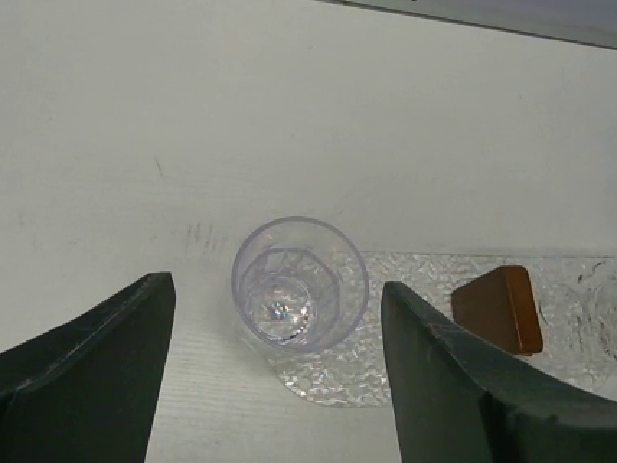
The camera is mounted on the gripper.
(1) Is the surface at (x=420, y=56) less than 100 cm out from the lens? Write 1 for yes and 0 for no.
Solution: 1
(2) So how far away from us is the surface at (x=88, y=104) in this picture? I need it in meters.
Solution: Approx. 0.450 m
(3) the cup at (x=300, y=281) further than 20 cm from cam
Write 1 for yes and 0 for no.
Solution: 1
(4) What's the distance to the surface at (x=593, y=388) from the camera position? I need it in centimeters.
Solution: Approx. 45.4 cm
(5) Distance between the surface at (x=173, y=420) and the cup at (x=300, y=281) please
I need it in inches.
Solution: Approx. 5.1 in
